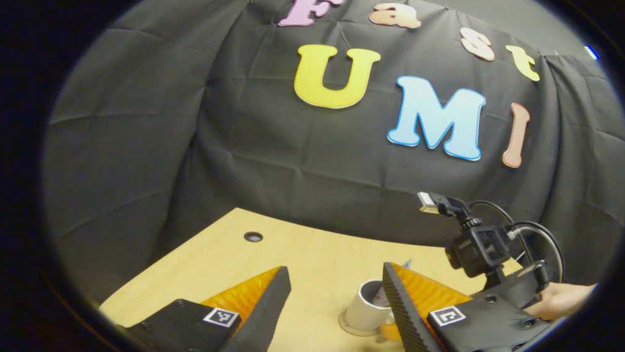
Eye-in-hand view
Looking at this photo, what's the depth of the thin round coaster at 348,325? Roughly is fine. Answer: Around 30 centimeters
20 centimeters: is the cup at 365,306 farther than that from the camera? Answer: Yes
What's the range from the camera to the surface at 427,299? Roughly is fine. Answer: Around 8 centimeters
i need the depth for the surface at 172,134
Roughly is fine. Answer: Around 76 centimeters
How far is the surface at 346,318 from where the picture was taken? Roughly is fine. Answer: Around 32 centimeters
What is the direct line distance between the thin round coaster at 348,325 and the cup at 365,306? Roughly is fine. Answer: Around 11 centimeters
How far is it from the surface at 414,168 over to the surface at 206,237? Roughly is fine. Answer: Around 81 centimeters
The surface at 277,177 is how far from the surface at 172,134? Roughly is fine. Answer: Around 58 centimeters
